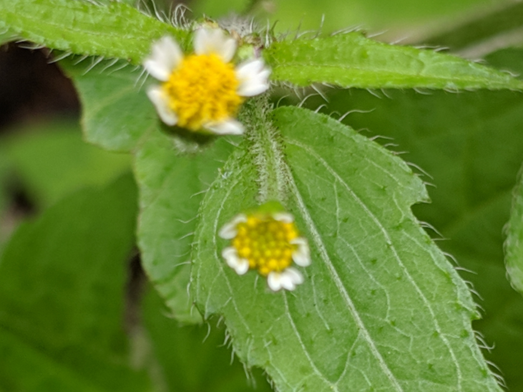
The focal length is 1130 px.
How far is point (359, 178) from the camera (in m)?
0.05
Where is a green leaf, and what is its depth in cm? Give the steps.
Location: (155, 174)
Opposite edges: (115, 73), (198, 320)
Apparent span = √((198 − 115)² + (320 − 73)²) = 261 px
Physical span ≈ 1.3 cm
Distance from the camera = focal length × physical span ÷ apparent span = 1130 × 1.3 ÷ 261 = 5.6 cm
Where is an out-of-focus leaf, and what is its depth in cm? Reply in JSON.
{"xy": [64, 20], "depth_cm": 5.1}
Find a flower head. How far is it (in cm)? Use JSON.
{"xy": [203, 81], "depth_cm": 5.1}
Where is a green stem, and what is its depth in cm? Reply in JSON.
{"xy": [265, 149], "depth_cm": 5.4}
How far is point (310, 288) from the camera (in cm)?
5.4
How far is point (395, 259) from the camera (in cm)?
5.2
